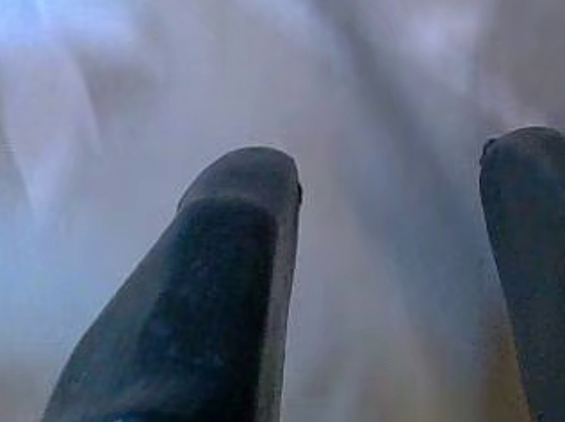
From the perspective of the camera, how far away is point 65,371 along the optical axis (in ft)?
0.217

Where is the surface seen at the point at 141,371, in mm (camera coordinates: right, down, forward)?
(-11, 13, 62)

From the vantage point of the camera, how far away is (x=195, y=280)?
0.219 feet

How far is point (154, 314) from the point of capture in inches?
2.55

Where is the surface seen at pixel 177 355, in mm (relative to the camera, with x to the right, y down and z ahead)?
(-8, 11, 62)

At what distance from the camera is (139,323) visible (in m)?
0.065

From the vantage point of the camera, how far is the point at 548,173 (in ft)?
0.249

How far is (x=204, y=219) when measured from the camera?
75mm

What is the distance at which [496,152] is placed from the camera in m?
0.093

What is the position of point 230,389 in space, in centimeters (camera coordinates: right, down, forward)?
(-0.4, 1.4, 6.0)

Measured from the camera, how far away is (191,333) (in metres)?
0.063

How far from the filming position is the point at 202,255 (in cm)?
6.9
